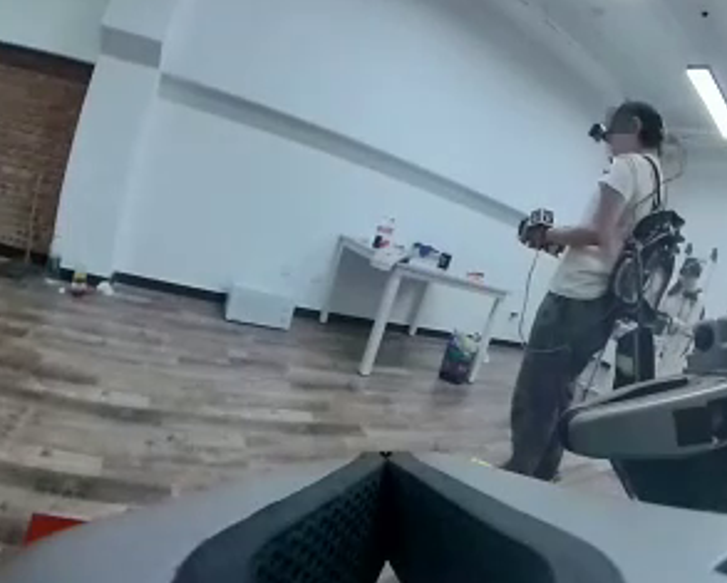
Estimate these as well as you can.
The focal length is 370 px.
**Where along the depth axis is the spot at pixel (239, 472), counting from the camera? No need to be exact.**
About 1.2 m

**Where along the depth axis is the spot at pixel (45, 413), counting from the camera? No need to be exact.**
About 1.1 m

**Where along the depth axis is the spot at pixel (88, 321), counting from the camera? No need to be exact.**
About 1.8 m

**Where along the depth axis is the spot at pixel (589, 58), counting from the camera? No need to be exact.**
About 2.9 m

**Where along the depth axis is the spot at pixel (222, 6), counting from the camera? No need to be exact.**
About 2.1 m

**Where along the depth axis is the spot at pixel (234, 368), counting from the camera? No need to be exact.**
About 1.9 m

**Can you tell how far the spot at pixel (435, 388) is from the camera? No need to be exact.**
About 2.5 m

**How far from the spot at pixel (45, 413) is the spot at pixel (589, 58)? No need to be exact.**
About 4.6 m

